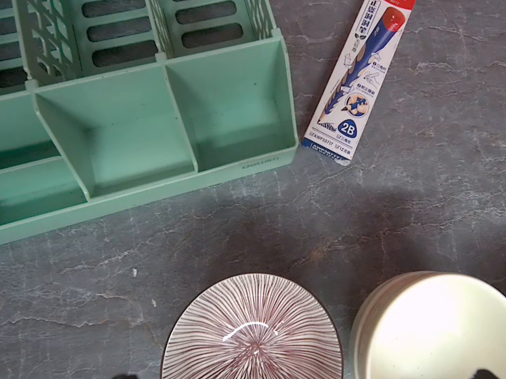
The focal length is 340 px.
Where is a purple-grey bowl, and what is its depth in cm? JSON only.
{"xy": [250, 378], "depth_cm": 25.2}
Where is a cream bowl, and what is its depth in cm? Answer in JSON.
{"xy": [439, 358], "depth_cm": 26.4}
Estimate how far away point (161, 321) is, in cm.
27.8
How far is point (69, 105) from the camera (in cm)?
23.2
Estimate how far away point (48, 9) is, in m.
0.27
